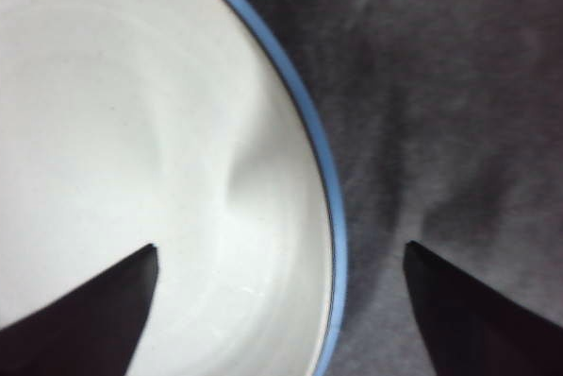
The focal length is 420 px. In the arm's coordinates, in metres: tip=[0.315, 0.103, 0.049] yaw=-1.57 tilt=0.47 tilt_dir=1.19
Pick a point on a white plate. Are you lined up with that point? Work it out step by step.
White plate: pixel (112, 99)
Where the gripper would land: (299, 241)
Offset right in the image ≈ -0.075 m
Offset up in the image ≈ 0.040 m
Image right, in the arm's axes = (cos(yaw), sin(yaw)) = (cos(-1.57), sin(-1.57)) = (0.001, -1.000)
Image up, in the arm's axes = (-sin(yaw), cos(yaw)) = (1.000, 0.001)
Move = offset right · image right + offset up · image up = -0.075 · (0.001, -1.000) + 0.040 · (1.000, 0.001) = (0.040, 0.075) m
New position = tip + move = (0.315, 0.103) + (0.040, 0.075) = (0.355, 0.178) m
Length of the move = √(0.040² + 0.075²) = 0.085 m
Lined up (within 0.02 m)? 0.085 ≥ 0.02, so no
